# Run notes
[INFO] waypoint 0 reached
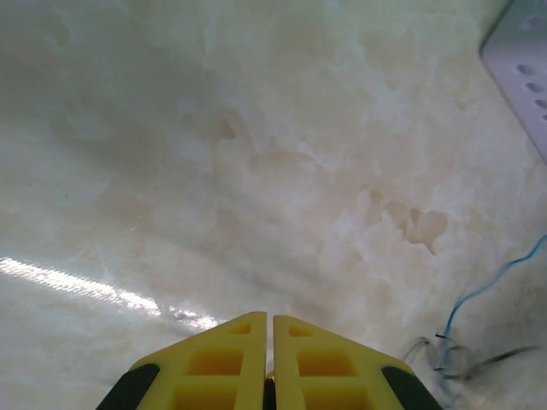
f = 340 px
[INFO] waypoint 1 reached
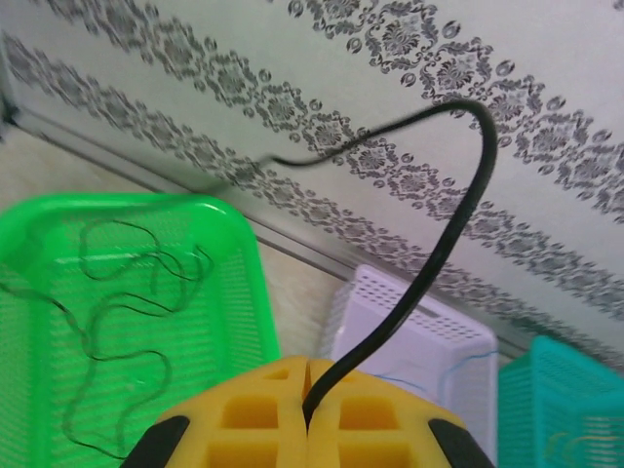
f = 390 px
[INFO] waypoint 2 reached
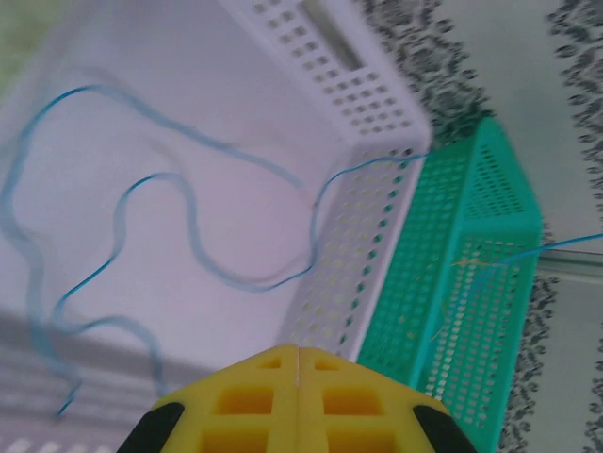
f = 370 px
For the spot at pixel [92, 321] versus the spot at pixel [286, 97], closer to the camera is the spot at pixel [92, 321].
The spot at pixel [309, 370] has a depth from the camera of 7.7 centimeters.
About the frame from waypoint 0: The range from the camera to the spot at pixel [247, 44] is 13.8 centimeters.
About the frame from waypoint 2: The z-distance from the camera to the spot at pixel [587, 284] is 58.4 centimeters.
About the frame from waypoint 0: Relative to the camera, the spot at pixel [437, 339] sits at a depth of 25.8 centimeters.
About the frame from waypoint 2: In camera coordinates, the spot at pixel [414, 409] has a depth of 6.3 centimeters.
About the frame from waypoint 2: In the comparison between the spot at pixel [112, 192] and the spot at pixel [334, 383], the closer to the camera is the spot at pixel [334, 383].
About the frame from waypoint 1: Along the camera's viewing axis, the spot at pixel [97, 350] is 42.4 centimeters out.
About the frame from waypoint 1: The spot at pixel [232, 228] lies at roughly 45.9 centimeters from the camera.
